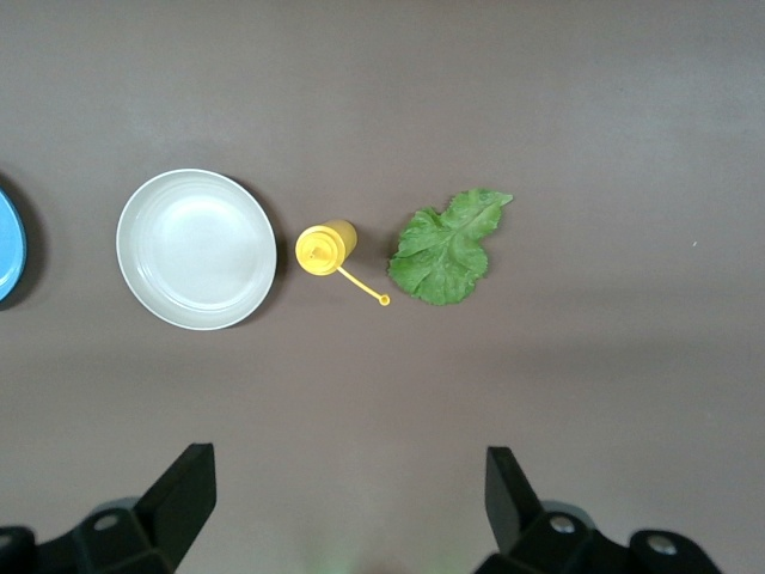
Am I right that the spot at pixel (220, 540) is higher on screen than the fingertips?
no

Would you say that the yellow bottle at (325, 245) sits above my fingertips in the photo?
yes

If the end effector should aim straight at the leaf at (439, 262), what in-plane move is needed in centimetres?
8.1 right, then 4.4 up

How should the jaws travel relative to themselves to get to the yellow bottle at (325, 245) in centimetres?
4.3 left, then 6.8 up, then 28.1 forward

